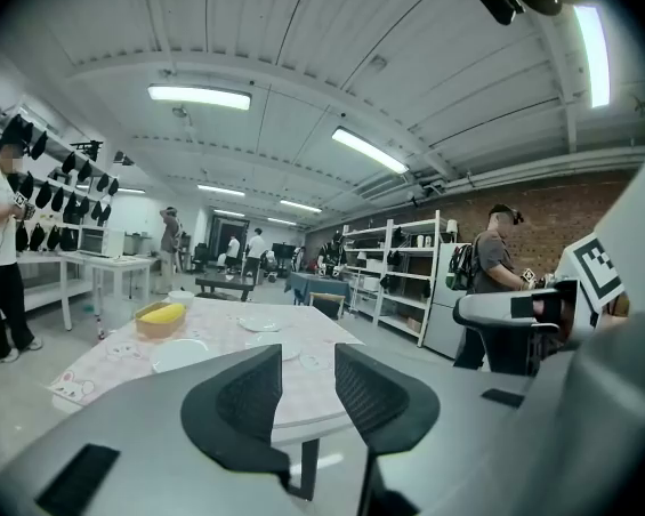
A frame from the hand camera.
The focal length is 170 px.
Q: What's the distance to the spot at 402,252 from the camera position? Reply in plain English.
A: Along the camera's viewing axis, the spot at 402,252 is 3.063 metres out.
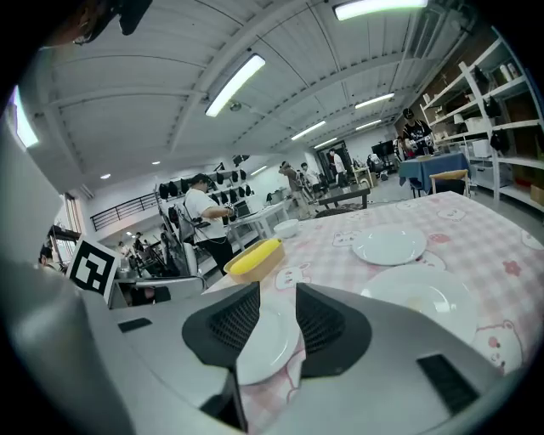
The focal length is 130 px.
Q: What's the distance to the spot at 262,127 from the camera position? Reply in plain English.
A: Along the camera's viewing axis, the spot at 262,127 is 2.913 metres out.
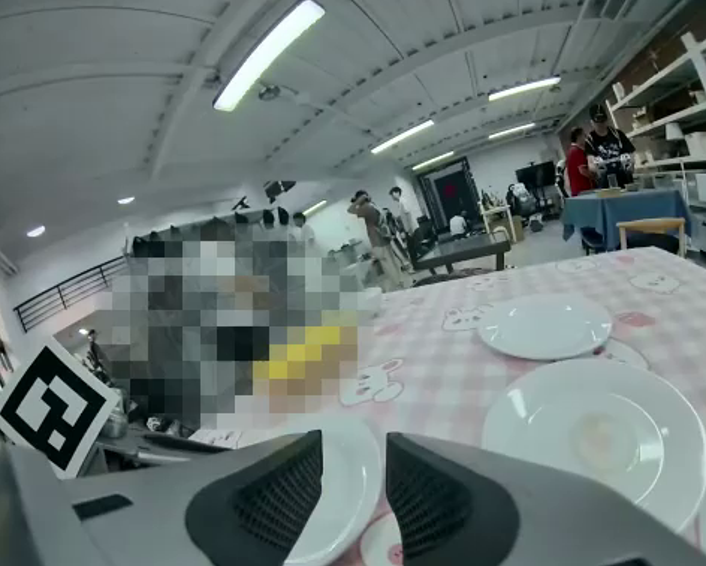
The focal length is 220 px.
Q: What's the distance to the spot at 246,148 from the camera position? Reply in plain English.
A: Along the camera's viewing axis, the spot at 246,148 is 3.010 metres out.
